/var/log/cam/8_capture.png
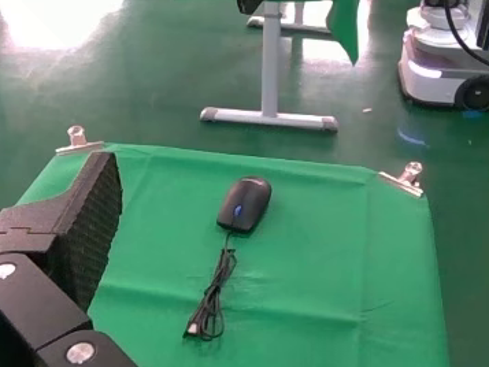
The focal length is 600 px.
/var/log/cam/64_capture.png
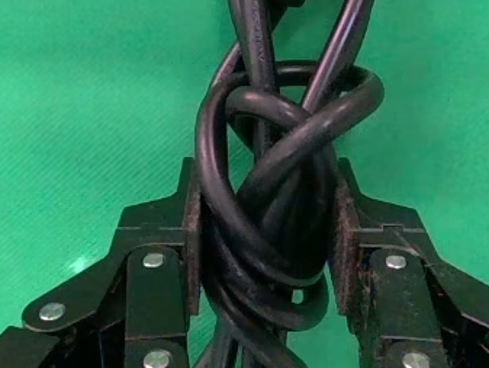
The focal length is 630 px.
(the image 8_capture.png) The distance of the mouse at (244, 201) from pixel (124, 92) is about one thousand eight hundred fifty-two millimetres.
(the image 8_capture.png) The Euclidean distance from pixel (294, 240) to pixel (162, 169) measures two hundred fifty-two millimetres.
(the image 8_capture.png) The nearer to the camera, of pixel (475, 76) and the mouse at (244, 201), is the mouse at (244, 201).
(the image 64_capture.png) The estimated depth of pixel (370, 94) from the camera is one hundred forty-three millimetres.
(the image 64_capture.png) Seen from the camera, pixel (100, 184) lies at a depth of one hundred ninety-nine millimetres.
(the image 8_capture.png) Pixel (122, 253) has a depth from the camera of seven hundred ninety-two millimetres.
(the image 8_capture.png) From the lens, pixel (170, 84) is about two thousand six hundred twenty-two millimetres away.
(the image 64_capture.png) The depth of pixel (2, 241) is two hundred one millimetres.
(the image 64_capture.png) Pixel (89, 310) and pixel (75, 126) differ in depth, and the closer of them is pixel (89, 310).
